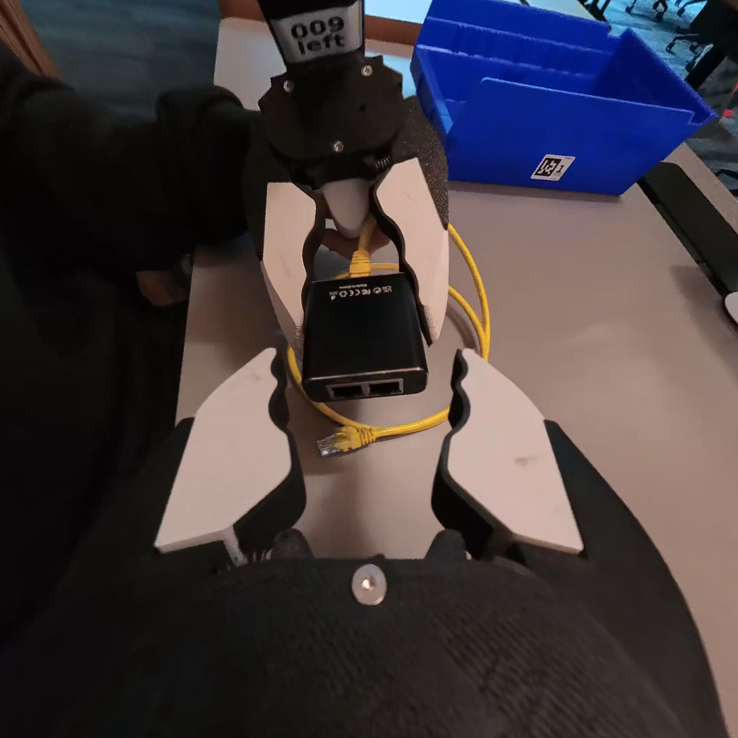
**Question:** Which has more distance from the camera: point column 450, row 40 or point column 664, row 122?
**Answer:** point column 450, row 40

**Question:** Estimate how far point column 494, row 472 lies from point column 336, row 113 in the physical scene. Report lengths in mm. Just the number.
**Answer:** 180

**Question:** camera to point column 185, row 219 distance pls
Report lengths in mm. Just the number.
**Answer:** 244

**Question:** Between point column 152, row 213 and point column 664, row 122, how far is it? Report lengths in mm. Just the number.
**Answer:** 510

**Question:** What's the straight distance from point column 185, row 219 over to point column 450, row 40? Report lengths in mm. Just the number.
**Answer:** 439

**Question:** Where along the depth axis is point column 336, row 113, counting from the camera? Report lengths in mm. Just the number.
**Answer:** 156

